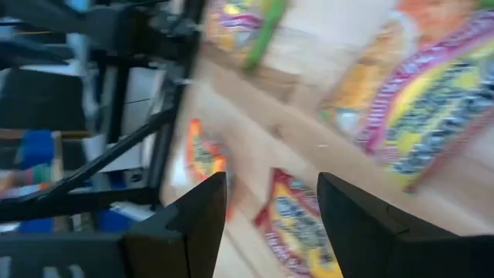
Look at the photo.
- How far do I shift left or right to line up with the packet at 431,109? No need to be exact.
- Around 111 millimetres right.
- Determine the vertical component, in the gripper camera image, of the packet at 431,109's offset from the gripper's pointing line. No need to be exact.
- You need 17 millimetres up.
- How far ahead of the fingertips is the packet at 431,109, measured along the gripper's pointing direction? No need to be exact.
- About 69 millimetres along the axis.
